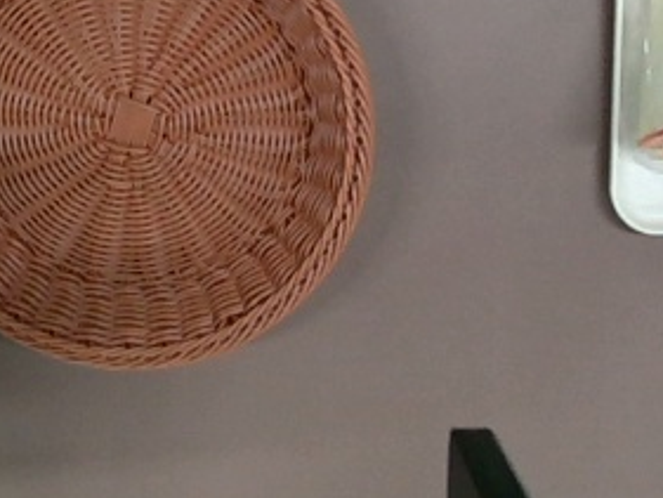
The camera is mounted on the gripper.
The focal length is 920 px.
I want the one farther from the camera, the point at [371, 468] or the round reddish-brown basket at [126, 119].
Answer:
Out of the point at [371, 468] and the round reddish-brown basket at [126, 119], the one further from the camera is the point at [371, 468].
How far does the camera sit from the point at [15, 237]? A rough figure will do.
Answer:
The depth of the point at [15, 237] is 59 cm.
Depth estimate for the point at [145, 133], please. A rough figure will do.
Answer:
Along the camera's viewing axis, the point at [145, 133] is 57 cm out.
